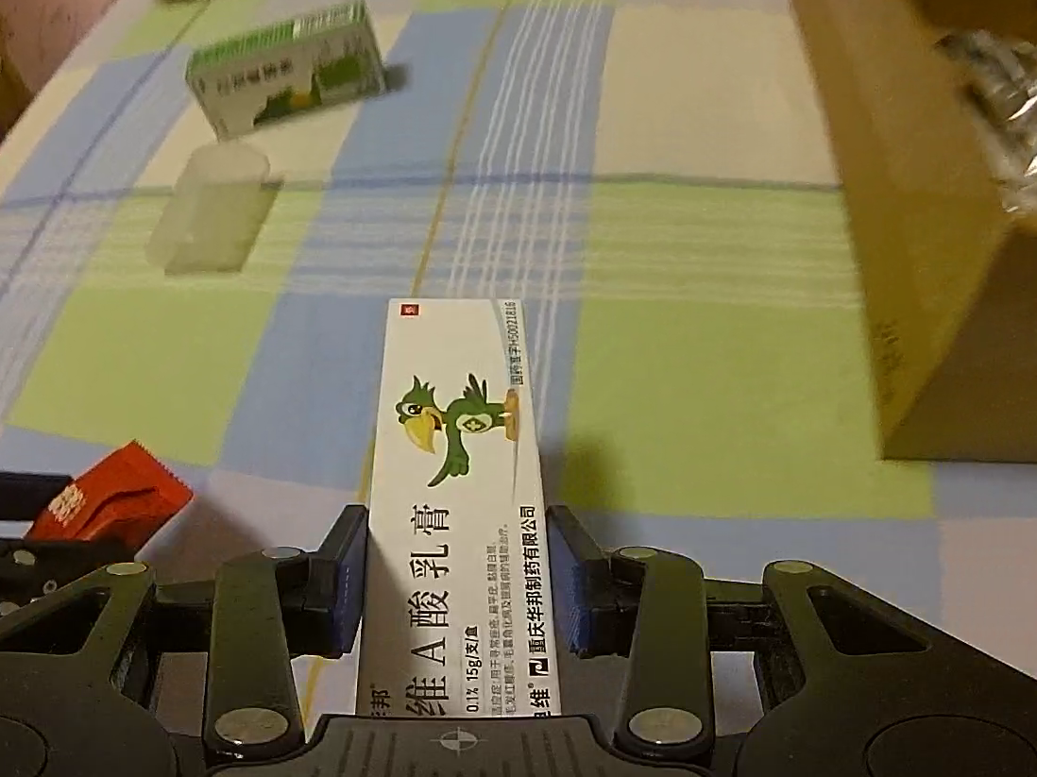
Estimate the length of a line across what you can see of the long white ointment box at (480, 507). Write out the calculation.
Physical size ≈ 3.6 cm
Opposite edges: (367, 507), (545, 507)
Apparent size = 545 - 367 = 178 px
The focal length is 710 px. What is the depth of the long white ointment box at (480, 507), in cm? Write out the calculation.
Depth = focal length × physical size / apparent size = 710 × 3.6 / 178 = 14.4 cm
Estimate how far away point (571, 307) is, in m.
0.305
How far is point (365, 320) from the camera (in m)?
0.322
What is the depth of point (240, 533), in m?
0.272
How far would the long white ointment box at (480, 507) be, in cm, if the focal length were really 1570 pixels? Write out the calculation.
Depth = focal length × physical size / apparent size = 1570 × 3.6 / 178 = 31.8 cm
